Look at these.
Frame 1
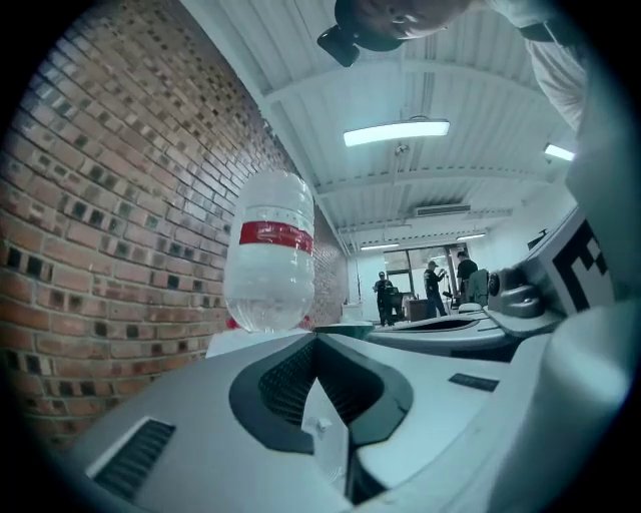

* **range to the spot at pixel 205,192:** 0.57 m
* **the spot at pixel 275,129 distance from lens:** 1.20 m
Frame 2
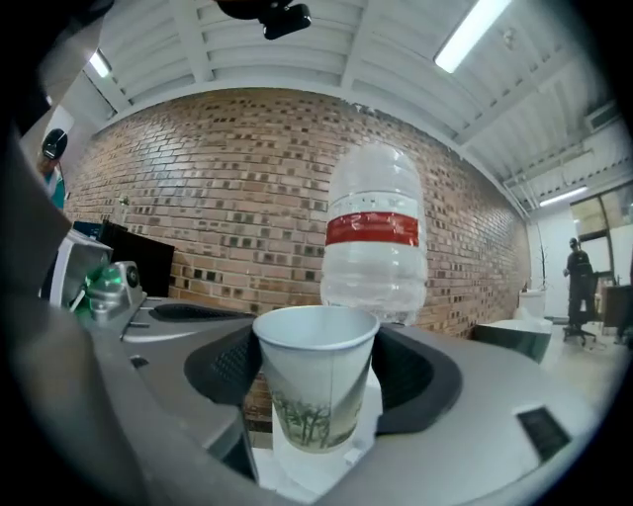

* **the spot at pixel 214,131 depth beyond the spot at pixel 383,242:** 0.48 m
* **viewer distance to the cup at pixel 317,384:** 0.06 m
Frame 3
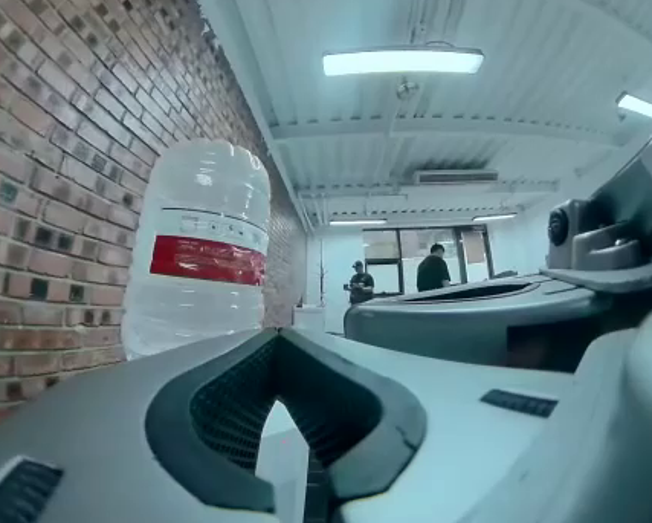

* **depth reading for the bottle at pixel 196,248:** 0.28 m
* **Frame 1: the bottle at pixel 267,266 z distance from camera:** 0.30 m
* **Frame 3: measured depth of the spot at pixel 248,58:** 1.31 m
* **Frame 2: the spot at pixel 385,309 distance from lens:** 0.23 m
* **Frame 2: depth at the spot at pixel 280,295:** 0.65 m
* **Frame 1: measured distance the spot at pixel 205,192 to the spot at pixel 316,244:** 1.63 m
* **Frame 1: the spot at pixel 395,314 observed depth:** 3.31 m
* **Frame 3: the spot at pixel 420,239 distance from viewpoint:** 5.06 m
